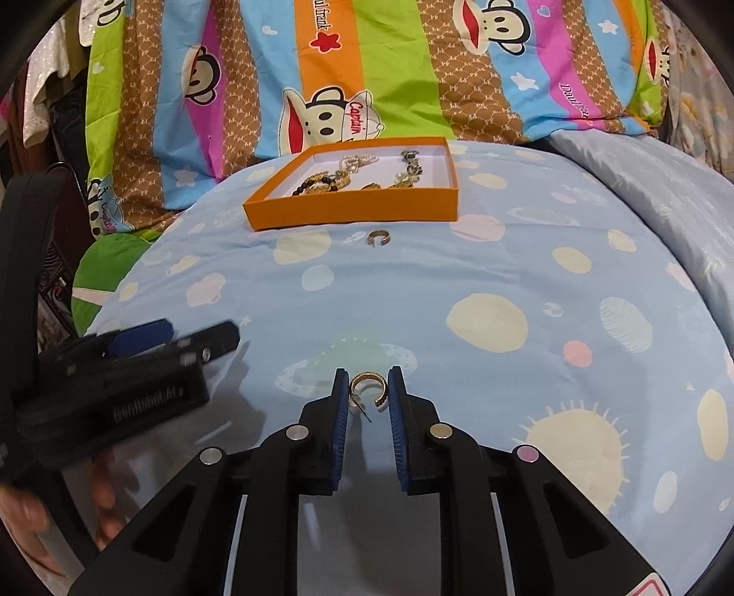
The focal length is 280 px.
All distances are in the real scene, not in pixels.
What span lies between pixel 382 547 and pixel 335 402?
2.70 inches

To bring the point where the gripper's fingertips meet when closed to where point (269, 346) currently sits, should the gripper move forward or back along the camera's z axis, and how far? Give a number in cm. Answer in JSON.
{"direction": "forward", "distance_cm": 3.9}

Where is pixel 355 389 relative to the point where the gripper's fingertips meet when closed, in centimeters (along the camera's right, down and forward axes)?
(-0.8, 0.4, 1.0)

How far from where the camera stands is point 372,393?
0.137 meters

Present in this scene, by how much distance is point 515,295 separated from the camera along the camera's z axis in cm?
16.6

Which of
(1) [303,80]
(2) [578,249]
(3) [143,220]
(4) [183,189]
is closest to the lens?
(2) [578,249]

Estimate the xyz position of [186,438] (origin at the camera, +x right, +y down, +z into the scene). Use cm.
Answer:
(-10.7, 7.6, 12.9)

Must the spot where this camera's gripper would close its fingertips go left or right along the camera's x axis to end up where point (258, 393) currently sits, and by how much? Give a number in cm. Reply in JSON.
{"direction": "left", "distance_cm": 6.2}

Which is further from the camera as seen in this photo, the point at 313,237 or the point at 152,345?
the point at 313,237

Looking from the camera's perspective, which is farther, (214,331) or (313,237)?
(313,237)

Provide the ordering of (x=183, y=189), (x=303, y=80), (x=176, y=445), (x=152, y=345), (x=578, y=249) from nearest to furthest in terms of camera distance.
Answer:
(x=176, y=445), (x=152, y=345), (x=578, y=249), (x=303, y=80), (x=183, y=189)

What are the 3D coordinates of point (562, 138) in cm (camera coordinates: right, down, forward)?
(34.3, -30.1, 34.9)

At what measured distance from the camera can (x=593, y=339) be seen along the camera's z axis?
132 mm

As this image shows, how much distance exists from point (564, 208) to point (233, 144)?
65.4cm

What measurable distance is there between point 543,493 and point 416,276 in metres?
0.159

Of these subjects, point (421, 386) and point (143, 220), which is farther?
point (143, 220)

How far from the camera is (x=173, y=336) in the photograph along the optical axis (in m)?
0.182

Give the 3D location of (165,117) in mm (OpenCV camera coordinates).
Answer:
(-447, -421, 395)

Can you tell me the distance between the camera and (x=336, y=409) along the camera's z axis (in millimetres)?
89

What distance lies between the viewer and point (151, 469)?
0.373 feet

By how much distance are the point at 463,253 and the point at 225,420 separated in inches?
7.62

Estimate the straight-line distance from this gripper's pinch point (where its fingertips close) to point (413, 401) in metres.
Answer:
0.040

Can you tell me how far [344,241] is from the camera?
233mm

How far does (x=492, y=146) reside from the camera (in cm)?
39.1

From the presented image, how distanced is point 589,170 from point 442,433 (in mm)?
474

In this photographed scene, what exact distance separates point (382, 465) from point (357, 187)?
0.291 m

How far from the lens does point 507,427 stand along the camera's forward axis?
113 millimetres
